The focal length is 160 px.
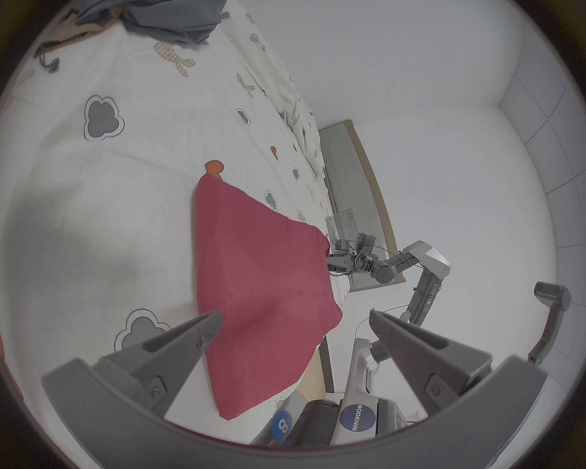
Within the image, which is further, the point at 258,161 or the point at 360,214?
the point at 360,214

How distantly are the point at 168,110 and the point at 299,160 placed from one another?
0.558 metres

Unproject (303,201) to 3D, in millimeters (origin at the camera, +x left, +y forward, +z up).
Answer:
(-35, 526, 116)

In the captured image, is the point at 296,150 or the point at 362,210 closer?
the point at 296,150

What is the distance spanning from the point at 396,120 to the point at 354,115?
0.479 meters

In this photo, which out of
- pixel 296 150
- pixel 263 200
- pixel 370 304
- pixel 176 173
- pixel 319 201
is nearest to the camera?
pixel 176 173

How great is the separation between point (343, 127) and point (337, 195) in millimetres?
697

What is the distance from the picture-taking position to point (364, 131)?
4.369 feet

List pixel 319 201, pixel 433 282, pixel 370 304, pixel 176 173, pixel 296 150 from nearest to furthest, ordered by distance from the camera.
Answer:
pixel 176 173
pixel 433 282
pixel 296 150
pixel 319 201
pixel 370 304

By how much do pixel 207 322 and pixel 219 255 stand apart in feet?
0.202

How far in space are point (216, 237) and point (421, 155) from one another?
1747mm

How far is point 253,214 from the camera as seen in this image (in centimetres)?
16.7

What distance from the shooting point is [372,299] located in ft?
3.598

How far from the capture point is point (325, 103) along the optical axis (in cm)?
103.8

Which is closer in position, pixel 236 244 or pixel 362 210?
pixel 236 244

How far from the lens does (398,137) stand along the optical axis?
1.199 metres

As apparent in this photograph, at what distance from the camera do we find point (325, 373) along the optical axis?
48.32 inches

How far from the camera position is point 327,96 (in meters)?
0.969

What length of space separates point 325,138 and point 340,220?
3.245 ft

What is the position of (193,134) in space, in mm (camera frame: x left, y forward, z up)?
(125, 158, 128)

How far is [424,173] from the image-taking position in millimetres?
1089

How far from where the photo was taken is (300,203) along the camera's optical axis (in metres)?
0.498

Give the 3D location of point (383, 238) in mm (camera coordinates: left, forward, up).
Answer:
(-661, 1054, -20)
